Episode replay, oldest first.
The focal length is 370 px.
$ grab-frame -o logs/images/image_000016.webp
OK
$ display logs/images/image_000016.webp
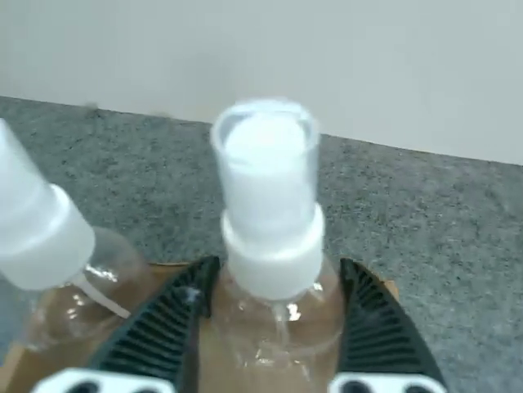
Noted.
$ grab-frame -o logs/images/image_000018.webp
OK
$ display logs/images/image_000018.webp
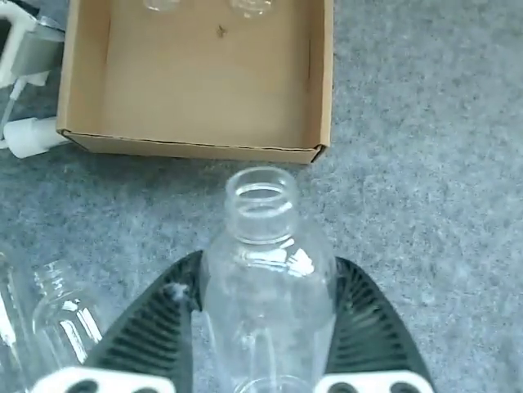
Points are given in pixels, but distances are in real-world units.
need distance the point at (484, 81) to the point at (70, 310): My estimate is 12.6 inches.
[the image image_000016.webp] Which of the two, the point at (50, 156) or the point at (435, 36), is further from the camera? The point at (50, 156), it's more distant.
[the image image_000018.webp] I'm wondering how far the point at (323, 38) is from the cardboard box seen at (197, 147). Roughly 4.0 inches in a straight line.
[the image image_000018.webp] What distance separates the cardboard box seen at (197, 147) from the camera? 8.5 inches or so.
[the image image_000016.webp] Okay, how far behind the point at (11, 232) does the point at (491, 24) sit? My estimate is 5.0 inches.
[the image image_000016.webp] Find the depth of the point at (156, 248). Somewhere near 8.8 inches.
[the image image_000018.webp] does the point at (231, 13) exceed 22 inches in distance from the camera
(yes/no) No
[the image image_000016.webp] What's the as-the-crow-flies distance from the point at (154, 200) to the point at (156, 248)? It comes to 1.5 inches.
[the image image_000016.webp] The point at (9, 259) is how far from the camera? Around 3.3 inches.
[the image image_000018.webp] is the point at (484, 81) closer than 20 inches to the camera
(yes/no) Yes
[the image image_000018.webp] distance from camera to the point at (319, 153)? It's 8.8 inches away.
